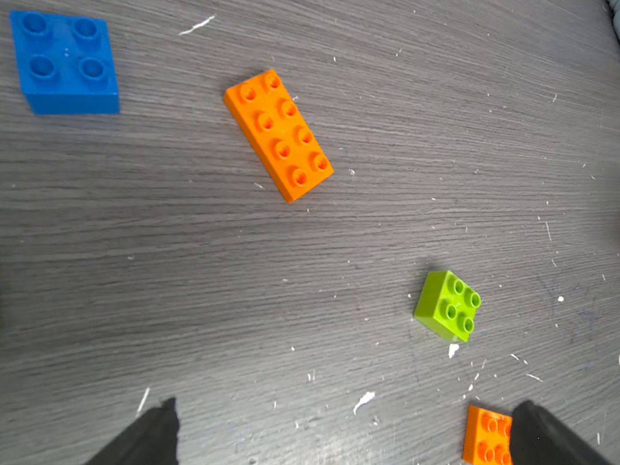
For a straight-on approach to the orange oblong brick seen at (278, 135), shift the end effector 32mm left and 40mm up.
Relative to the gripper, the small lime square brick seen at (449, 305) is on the right.
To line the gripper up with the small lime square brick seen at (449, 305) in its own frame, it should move 68mm right and 51mm down.
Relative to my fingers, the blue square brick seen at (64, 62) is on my left.
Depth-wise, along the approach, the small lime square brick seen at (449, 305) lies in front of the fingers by 112mm.
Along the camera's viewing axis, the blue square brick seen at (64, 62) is 142mm out.
